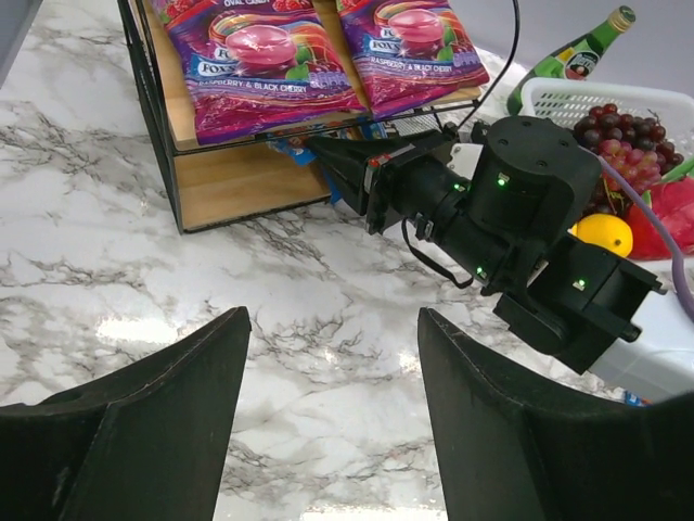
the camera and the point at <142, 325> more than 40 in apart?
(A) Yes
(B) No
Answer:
B
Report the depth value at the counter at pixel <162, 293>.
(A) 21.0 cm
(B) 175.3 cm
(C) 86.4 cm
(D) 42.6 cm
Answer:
D
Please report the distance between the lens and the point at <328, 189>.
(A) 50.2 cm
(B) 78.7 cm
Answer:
A
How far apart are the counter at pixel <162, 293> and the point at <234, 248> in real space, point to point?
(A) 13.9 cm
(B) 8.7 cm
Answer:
B
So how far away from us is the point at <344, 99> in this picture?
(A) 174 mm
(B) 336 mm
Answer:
B
